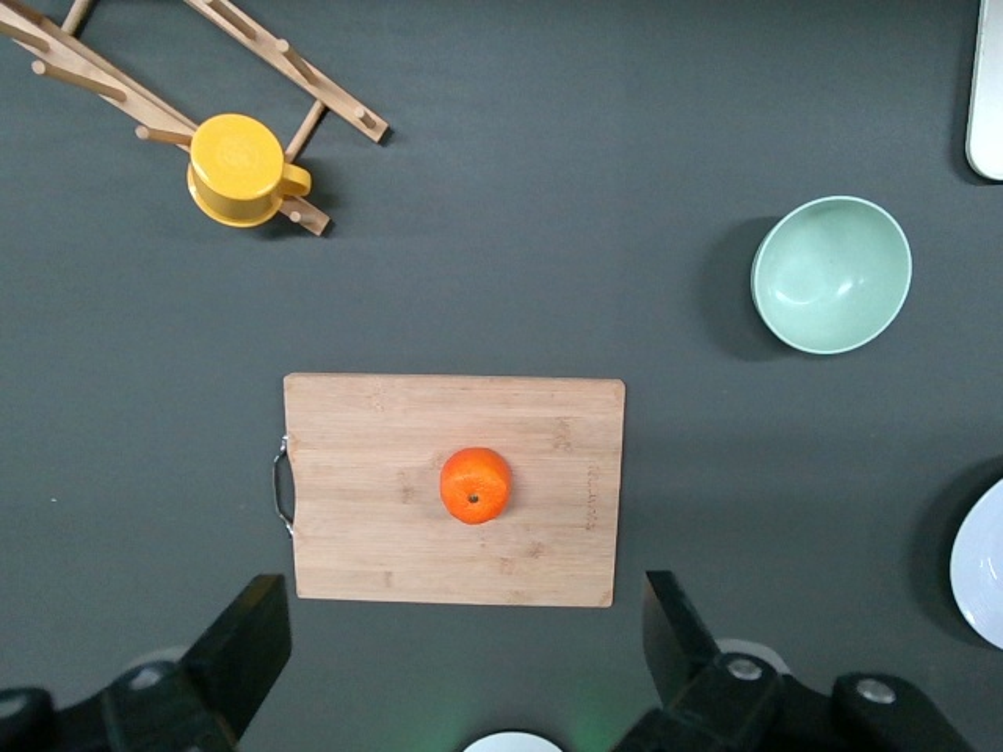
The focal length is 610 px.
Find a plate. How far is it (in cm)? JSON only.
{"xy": [977, 555], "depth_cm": 59.7}
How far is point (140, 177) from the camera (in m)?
0.566
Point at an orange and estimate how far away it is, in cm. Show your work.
Position in the image: (475, 481)
Opposite edges: (475, 447), (475, 524)
Size in pixels = 524 - 447 = 77 px
Physical size ≈ 7.1 cm
Depth = focal length · physical size / size in pixels = 610 · 7.1 / 77 = 56.2 cm
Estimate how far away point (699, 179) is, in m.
0.559
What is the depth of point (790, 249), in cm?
55.7
